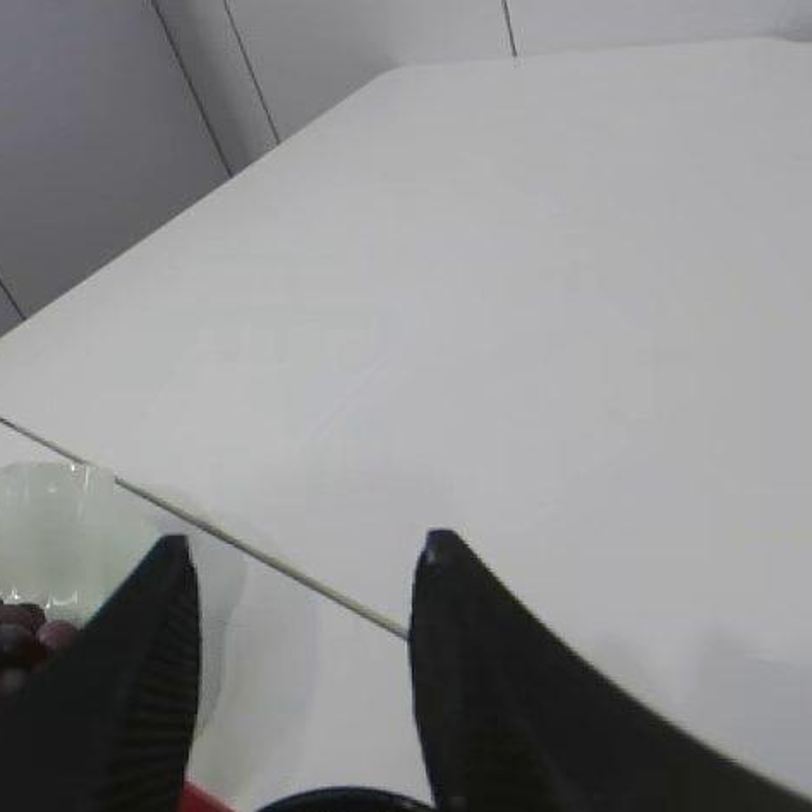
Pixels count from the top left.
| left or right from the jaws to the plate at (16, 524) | Left. |
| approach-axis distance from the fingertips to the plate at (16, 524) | 25.9 centimeters. |
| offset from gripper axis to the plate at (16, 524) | Left 13.8 centimeters, down 16.8 centimeters. |
